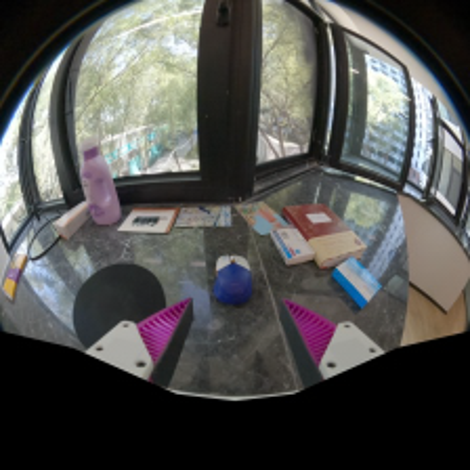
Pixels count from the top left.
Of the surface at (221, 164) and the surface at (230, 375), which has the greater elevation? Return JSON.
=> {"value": "surface at (221, 164)"}
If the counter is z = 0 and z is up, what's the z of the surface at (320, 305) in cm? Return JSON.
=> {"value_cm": 0.0}
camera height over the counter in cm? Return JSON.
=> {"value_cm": 27.7}
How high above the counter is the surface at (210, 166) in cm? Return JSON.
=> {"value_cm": 12.6}
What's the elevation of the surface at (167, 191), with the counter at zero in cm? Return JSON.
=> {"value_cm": 4.7}
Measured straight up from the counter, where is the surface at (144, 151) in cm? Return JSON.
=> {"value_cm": 17.3}
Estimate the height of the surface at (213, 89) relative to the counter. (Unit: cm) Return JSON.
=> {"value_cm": 34.1}
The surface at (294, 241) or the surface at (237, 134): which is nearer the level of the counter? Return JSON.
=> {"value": "surface at (294, 241)"}
